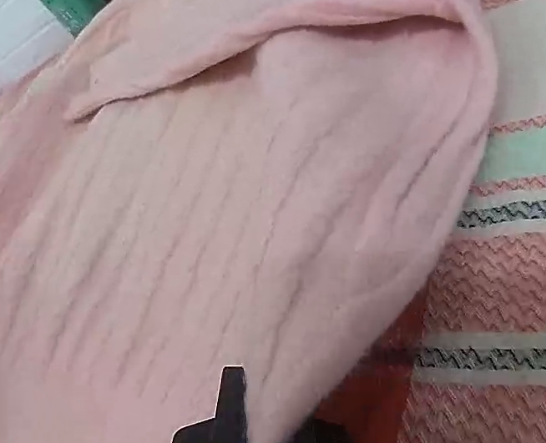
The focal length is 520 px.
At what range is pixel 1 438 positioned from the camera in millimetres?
229

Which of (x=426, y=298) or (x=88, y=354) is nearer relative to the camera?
(x=426, y=298)

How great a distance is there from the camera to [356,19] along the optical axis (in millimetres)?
233

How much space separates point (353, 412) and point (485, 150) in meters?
0.102

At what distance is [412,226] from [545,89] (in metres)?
0.079

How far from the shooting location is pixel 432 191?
17.2 cm

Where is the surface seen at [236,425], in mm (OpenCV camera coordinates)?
(-7, 42, 100)

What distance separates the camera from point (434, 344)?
141mm

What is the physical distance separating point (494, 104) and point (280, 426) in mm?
147

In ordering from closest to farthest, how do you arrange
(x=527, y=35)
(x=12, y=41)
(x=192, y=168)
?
(x=527, y=35)
(x=192, y=168)
(x=12, y=41)

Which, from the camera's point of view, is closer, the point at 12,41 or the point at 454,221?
the point at 454,221

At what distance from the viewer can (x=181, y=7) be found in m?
0.405

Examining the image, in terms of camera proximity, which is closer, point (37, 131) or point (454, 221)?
point (454, 221)

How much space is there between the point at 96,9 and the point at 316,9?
0.470m

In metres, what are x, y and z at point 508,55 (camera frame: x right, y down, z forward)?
(0.099, -0.071, 0.194)

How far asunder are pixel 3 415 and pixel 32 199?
17.0 cm

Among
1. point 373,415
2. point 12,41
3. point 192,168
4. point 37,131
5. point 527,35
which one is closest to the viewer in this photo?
point 373,415

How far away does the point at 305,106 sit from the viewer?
0.729ft

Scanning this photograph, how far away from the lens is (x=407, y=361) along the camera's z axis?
5.64 inches

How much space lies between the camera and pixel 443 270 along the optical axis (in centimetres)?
15.6

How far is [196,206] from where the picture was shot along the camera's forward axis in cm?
25.1

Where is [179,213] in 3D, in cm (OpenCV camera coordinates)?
(-4.6, -0.4, 25.5)

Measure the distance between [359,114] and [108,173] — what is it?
0.182m
